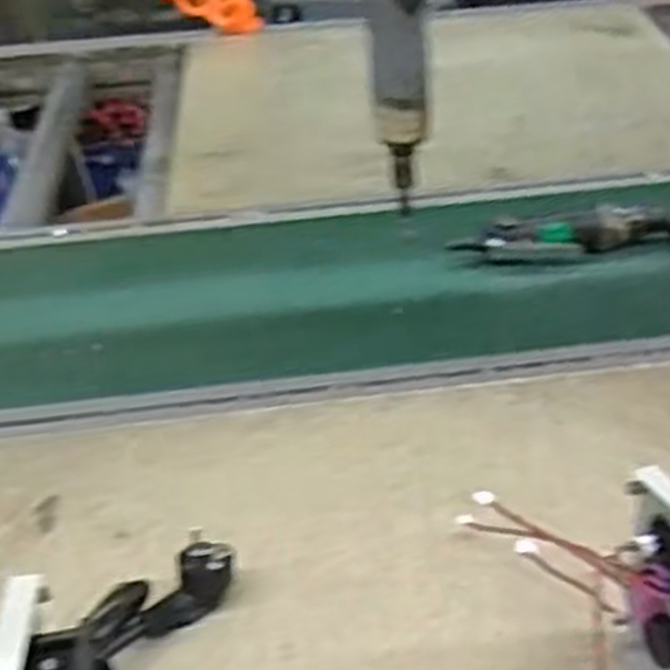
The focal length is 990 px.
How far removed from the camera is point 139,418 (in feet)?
2.736

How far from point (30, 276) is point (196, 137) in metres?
0.326

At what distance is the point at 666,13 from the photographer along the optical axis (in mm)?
1839

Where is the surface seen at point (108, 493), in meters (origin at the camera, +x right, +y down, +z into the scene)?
(-0.167, 0.121, 0.753)

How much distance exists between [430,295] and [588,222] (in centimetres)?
17.3

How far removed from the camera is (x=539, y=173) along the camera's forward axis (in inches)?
46.43

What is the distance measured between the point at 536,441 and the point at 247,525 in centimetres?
22.7

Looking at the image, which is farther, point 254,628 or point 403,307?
point 403,307

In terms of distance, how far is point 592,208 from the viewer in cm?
98.4

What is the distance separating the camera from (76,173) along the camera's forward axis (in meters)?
2.683

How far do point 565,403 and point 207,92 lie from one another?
2.811 feet

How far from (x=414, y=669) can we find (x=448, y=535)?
4.69 inches

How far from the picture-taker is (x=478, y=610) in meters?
0.611

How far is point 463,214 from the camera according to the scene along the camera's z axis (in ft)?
3.344

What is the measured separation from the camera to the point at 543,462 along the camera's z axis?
725mm

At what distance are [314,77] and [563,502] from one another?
902mm

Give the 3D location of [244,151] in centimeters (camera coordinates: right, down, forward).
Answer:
(-10.3, -21.0, 126.3)

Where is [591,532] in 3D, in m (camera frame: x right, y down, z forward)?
(0.172, 0.132, 0.641)

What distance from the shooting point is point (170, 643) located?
2.028ft
